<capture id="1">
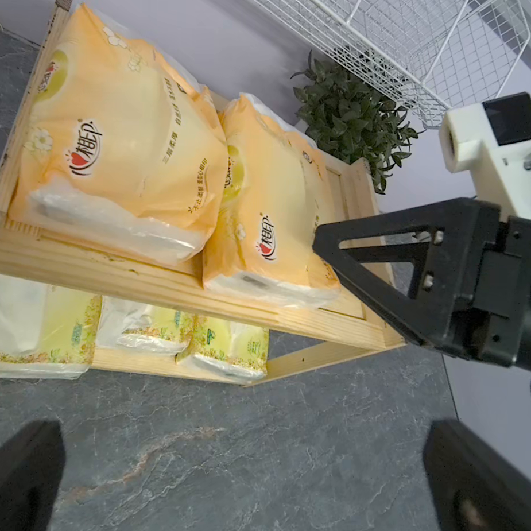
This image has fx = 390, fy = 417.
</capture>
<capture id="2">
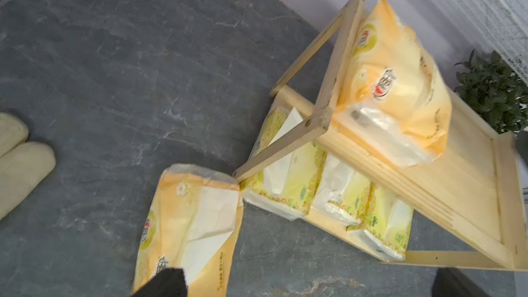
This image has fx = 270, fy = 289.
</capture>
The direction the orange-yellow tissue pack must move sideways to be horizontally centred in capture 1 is right.
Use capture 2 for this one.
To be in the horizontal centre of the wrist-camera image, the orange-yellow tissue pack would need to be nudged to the left.
